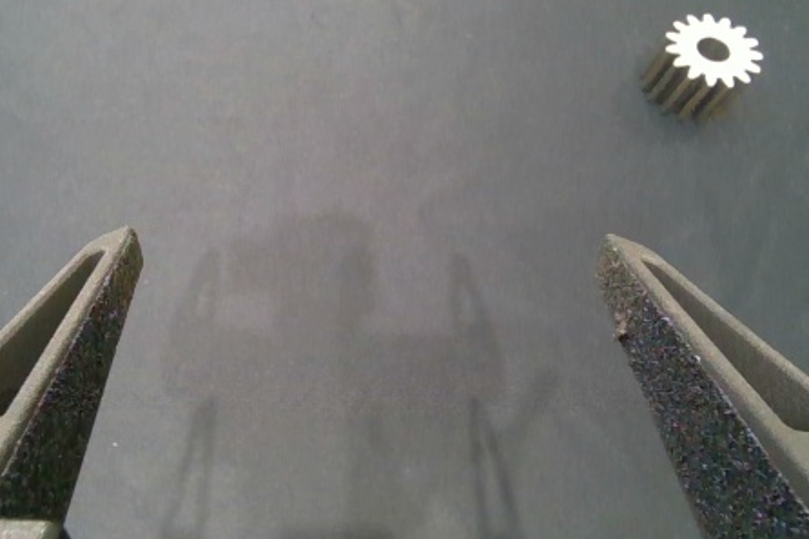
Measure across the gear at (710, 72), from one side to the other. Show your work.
Real size ≈ 3.6 cm
Opposite edges: (669, 43), (735, 91)
Size in the image = √((735 - 669)² + (91 - 43)²) = 82 px
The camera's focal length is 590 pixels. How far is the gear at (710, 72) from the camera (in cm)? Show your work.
Depth = focal length · real size / size in the image = 590 · 3.6 / 82 = 25.9 cm
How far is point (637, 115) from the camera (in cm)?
28.5
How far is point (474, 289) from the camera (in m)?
0.251
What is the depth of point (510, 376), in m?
0.237
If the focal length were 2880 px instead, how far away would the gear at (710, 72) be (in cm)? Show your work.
Depth = focal length · real size / size in the image = 2880 · 3.6 / 82 = 126.4 cm
